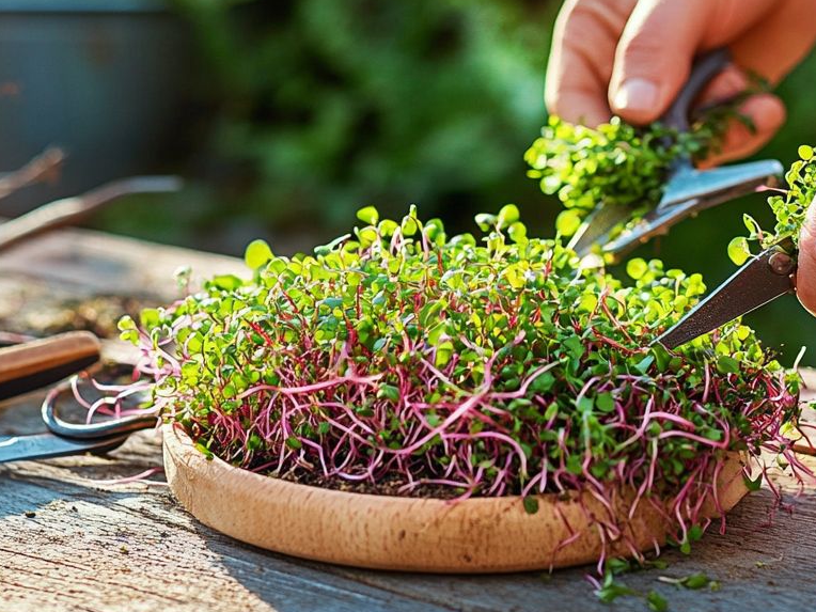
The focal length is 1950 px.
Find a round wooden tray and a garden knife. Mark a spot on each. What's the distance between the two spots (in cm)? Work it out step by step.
Round wooden tray: at (399, 520), depth ~ 63.2 cm
Garden knife: at (737, 294), depth ~ 65.6 cm
Difference in the image plane ~ 13.4 cm
Depth difference = 65.6 - 63.2 = 2.4 cm
Distance = sqrt(difference in the image plane**2 + depth difference**2) = sqrt(13.4**2 + 2.4**2) = 13.6 cm
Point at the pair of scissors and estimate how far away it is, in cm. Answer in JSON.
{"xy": [677, 184], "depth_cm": 79.0}
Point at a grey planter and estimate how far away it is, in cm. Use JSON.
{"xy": [56, 69], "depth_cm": 197.3}
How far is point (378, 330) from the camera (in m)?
0.67
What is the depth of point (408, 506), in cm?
63.2
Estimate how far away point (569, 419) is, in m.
0.64
